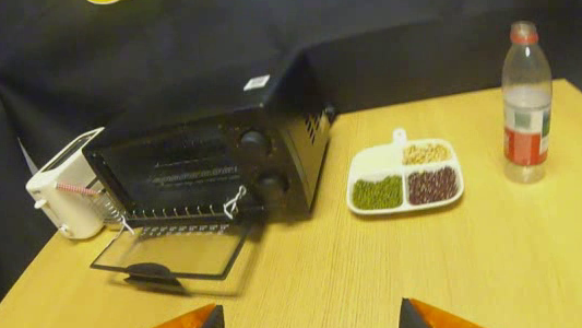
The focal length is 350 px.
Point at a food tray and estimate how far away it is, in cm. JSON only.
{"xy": [378, 163], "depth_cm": 50.9}
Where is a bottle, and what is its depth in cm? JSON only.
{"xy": [524, 67], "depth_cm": 31.1}
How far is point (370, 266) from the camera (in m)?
0.36
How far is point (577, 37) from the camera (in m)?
0.50
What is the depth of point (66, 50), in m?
0.66
